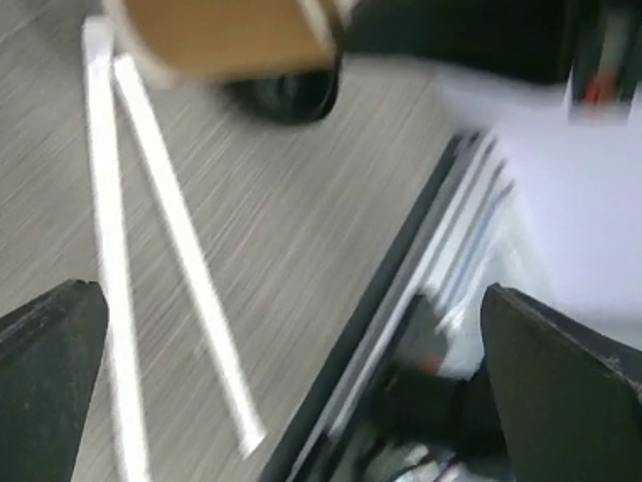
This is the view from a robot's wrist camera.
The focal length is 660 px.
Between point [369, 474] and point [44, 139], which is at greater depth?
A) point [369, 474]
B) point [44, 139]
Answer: A
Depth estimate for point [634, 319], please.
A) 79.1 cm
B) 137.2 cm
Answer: A
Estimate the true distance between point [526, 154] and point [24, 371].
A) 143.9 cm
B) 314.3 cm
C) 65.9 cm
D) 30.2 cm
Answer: C
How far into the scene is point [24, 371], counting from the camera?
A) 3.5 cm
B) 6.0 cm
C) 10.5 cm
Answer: C
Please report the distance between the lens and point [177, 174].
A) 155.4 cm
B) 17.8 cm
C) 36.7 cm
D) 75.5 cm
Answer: C
